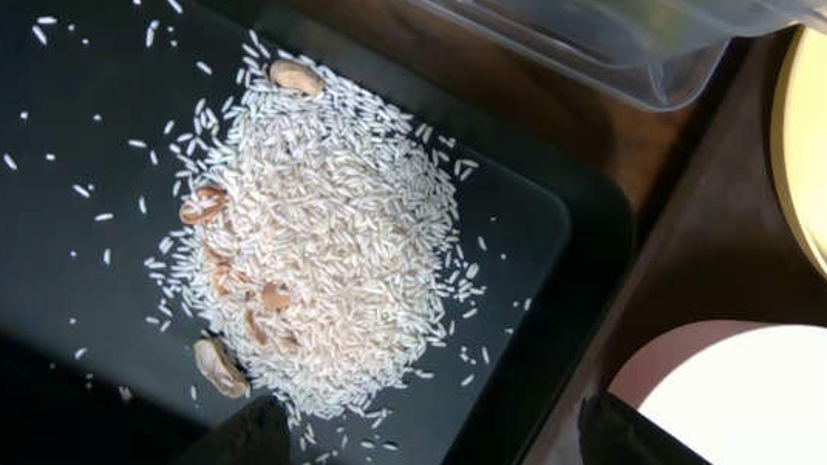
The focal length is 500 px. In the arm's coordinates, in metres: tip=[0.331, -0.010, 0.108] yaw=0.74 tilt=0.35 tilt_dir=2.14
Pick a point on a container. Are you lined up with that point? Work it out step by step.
Container: at (628, 25)
Spot straight below the gripper: (411, 296)
Offset right in the picture: about 0.077 m
Offset up in the picture: about 0.104 m
Picture right, in the arm's axes = (cos(yaw), sin(yaw)) = (cos(0.74), sin(0.74)) = (0.738, 0.674)
Picture up, in the arm's axes = (-sin(yaw), cos(yaw)) = (-0.674, 0.738)
Move = offset right * picture right + offset up * picture up = 0.077 * (0.738, 0.674) + 0.104 * (-0.674, 0.738) = (-0.013, 0.129) m
Goal = tip + move = (0.331, -0.010) + (-0.013, 0.129) = (0.318, 0.119) m
Distance to move = sqrt((-0.013)^2 + 0.129^2) = 0.130 m
Lined up (within 0.02 m)? 0.130 >= 0.02, so no
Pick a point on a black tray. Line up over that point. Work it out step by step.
Black tray: at (53, 430)
Spot straight below the gripper: (411, 296)
Offset right in the picture: about -0.139 m
Offset up in the picture: about -0.052 m
Picture right, in the arm's axes = (cos(yaw), sin(yaw)) = (cos(0.74), sin(0.74)) = (0.738, 0.674)
Picture up, in the arm's axes = (-sin(yaw), cos(yaw)) = (-0.674, 0.738)
Move = offset right * picture right + offset up * picture up = -0.139 * (0.738, 0.674) + (-0.052) * (-0.674, 0.738) = (-0.068, -0.132) m
Goal = tip + move = (0.331, -0.010) + (-0.068, -0.132) = (0.263, -0.142) m
Distance to move = sqrt((-0.068)^2 + (-0.132)^2) = 0.148 m
Lined up before the move (within 0.02 m)? 0.148 >= 0.02, so no
